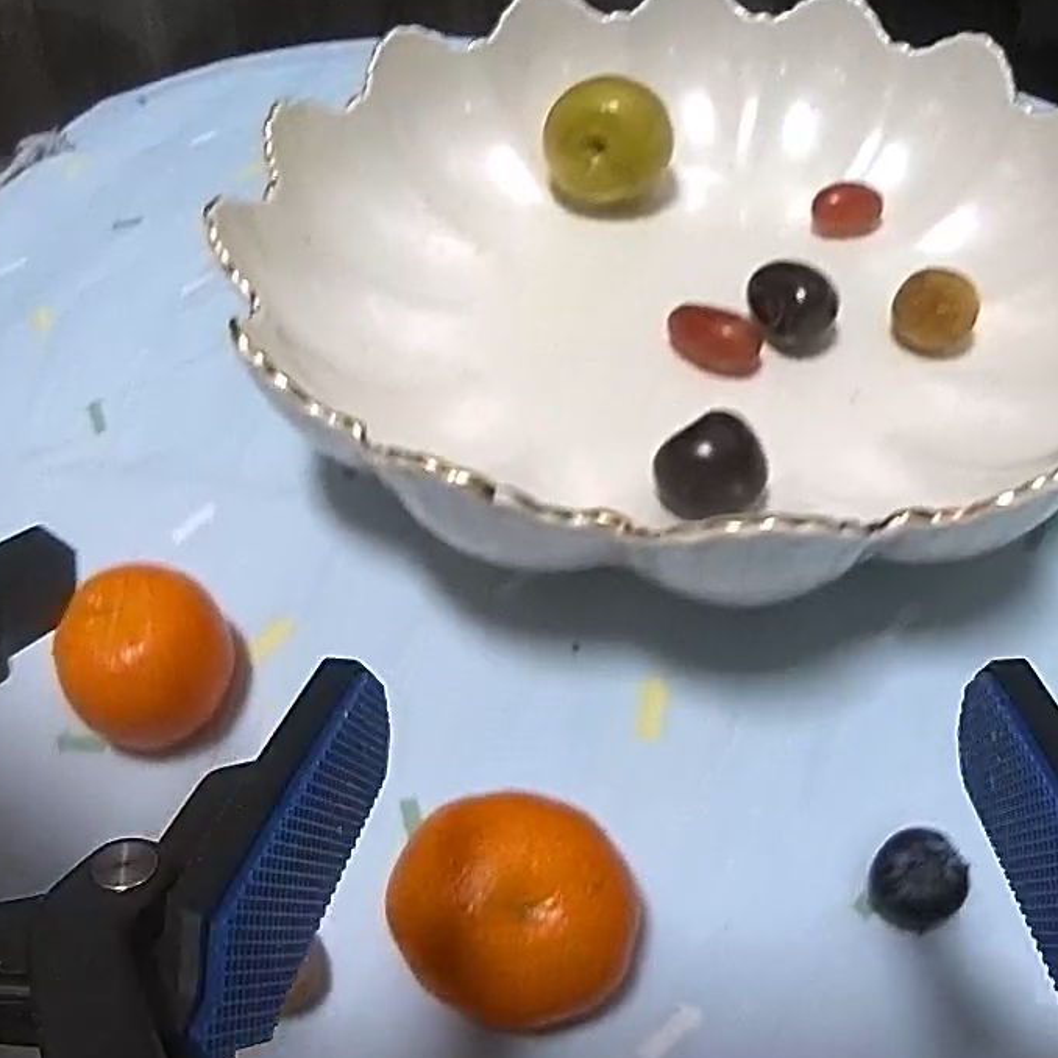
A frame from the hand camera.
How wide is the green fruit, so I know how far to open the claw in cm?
4.7 cm
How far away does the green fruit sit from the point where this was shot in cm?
33.0 cm
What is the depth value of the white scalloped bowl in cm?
31.7 cm
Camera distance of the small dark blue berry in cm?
17.5 cm
